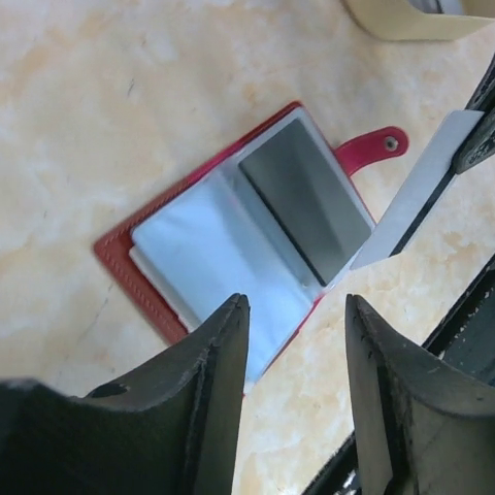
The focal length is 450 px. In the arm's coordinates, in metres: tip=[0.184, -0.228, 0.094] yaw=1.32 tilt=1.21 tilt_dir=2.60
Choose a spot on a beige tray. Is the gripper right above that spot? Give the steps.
Beige tray: pixel (393, 20)
Spot straight below the gripper: (186, 321)
Offset right in the picture ≈ 0.132 m
Offset up in the picture ≈ 0.223 m
Picture right, in the arm's axes = (cos(yaw), sin(yaw)) = (cos(1.32), sin(1.32)) = (0.248, 0.969)
Picture up, in the arm's axes = (-sin(yaw), cos(yaw)) = (-0.969, 0.248)
Move = offset right × picture right + offset up × picture up = 0.132 × (0.248, 0.969) + 0.223 × (-0.969, 0.248) = (-0.183, 0.183) m
Goal = tip + move = (0.184, -0.228) + (-0.183, 0.183) = (0.001, -0.045) m
Distance to move = √((-0.183)² + 0.183²) = 0.259 m
Lined up (within 0.02 m)? 0.259 ≥ 0.02, so no
